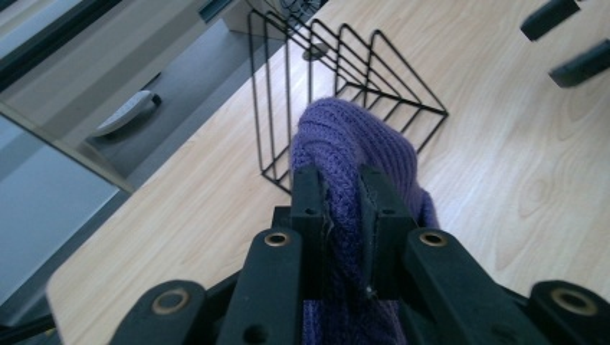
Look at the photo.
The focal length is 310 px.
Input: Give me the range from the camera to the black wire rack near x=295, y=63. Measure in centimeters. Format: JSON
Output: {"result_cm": 54.6}
